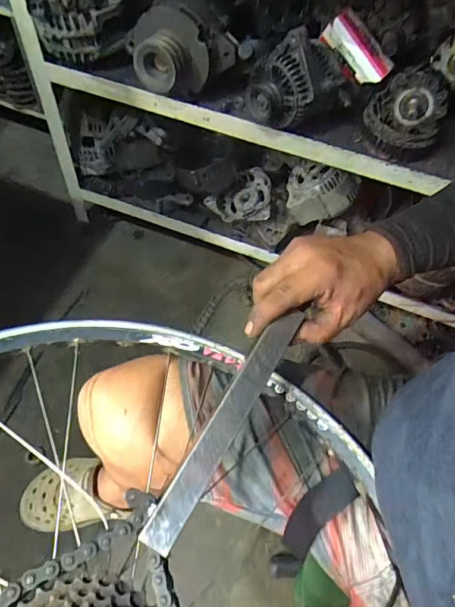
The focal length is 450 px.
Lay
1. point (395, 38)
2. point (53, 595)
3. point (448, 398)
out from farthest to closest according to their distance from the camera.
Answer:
point (395, 38) → point (448, 398) → point (53, 595)

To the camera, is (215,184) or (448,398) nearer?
(448,398)

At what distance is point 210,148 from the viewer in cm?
103.3

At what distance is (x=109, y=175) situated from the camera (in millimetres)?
1111

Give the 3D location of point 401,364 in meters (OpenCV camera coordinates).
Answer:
(0.401, 0.141, 1.034)

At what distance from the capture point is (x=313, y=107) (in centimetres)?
75.1

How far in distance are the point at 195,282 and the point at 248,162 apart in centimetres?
34.7

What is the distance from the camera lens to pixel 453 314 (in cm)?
98.8

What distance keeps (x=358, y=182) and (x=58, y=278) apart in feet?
2.468

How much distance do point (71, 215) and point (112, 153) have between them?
0.237 m

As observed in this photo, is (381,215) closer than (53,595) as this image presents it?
No

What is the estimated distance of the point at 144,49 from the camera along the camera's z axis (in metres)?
0.742

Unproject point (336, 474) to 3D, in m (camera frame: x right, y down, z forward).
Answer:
(0.109, 0.171, 0.447)

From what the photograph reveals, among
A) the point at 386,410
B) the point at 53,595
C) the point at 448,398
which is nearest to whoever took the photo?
the point at 53,595

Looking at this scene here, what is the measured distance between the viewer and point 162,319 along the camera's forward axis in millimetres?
1193

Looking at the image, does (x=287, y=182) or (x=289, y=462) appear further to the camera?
(x=287, y=182)

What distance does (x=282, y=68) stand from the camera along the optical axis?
2.350 feet

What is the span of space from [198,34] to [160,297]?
0.634m

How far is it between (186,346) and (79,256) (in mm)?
811

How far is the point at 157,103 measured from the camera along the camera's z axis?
0.843 m

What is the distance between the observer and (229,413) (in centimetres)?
36.4

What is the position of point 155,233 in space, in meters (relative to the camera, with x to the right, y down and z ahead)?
(-0.203, -0.197, 1.258)

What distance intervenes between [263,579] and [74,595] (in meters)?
0.646
